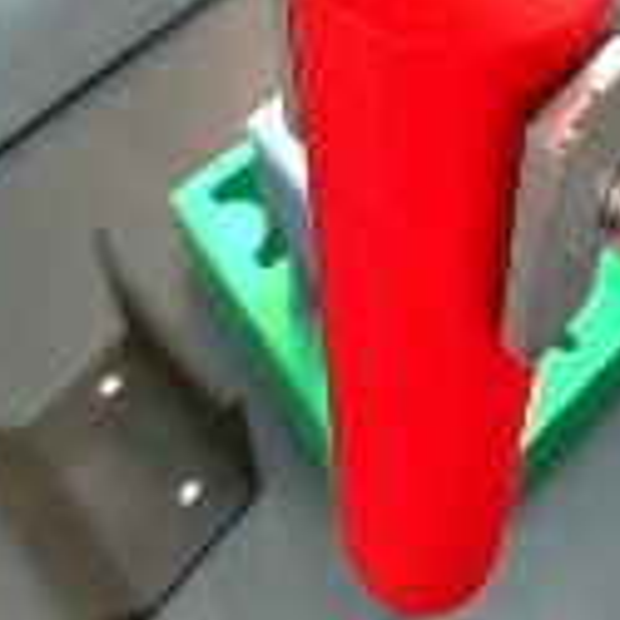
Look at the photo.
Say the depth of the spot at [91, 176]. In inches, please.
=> It's roughly 22.1 inches from the lens.
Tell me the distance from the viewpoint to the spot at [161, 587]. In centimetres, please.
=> Maybe 41.0 centimetres.
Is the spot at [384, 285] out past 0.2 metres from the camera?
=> no
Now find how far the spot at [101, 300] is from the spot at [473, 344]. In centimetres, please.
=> Just about 40.2 centimetres.
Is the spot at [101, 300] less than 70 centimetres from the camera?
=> yes
